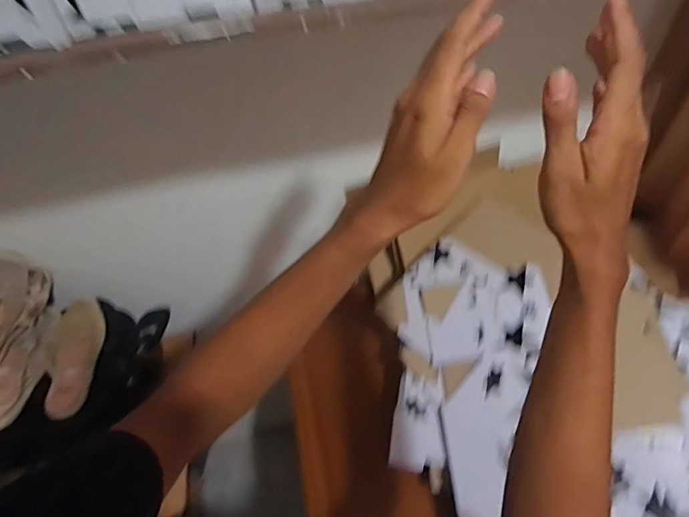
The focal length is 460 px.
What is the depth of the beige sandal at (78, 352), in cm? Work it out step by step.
Edge pixels: (85, 298), (60, 420)
Physical size ≈ 22.5 cm
Size in the image = sqrt((85 - 60)^2 + (420 - 298)^2) = 125 px
Distance = focal length * physical size / size in the image = 460 * 22.5 / 125 = 82.8 cm
